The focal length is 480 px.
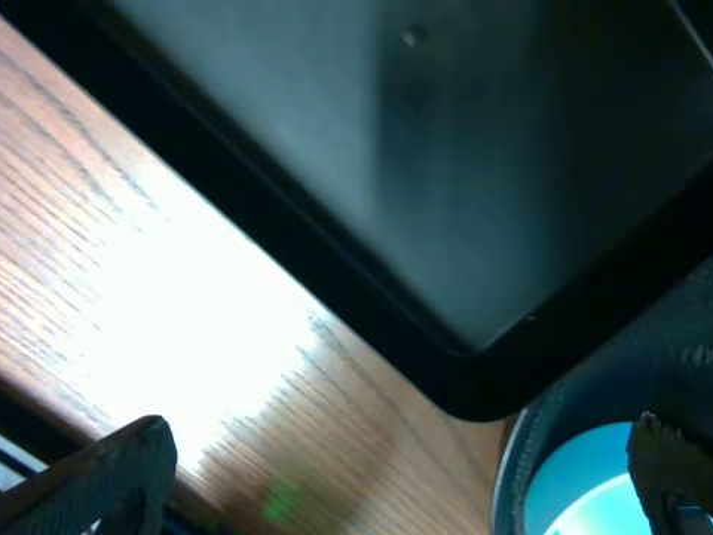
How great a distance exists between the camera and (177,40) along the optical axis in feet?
0.630

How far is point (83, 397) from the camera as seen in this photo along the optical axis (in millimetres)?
246

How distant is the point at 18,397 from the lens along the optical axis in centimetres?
24.7

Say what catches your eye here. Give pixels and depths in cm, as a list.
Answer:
- black bin (415, 149): 20.0 cm

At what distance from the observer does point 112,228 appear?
21.8cm

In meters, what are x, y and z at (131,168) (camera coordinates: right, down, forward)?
(-0.093, -0.041, 0.209)

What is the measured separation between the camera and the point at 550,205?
0.670 feet

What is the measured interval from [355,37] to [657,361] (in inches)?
8.00

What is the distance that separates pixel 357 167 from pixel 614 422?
0.180 meters

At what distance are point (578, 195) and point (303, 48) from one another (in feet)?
0.425

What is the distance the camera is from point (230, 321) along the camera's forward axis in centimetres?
23.0

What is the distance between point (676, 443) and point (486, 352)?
5.85 inches

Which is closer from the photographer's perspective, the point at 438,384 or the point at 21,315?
the point at 438,384

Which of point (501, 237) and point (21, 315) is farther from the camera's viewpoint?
point (21, 315)

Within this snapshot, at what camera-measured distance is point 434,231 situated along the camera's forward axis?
0.210 m

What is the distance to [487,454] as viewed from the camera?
0.247 meters

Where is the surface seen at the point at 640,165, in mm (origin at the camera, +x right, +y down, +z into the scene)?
(123, -44, 197)

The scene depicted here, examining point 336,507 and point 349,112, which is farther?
point 336,507
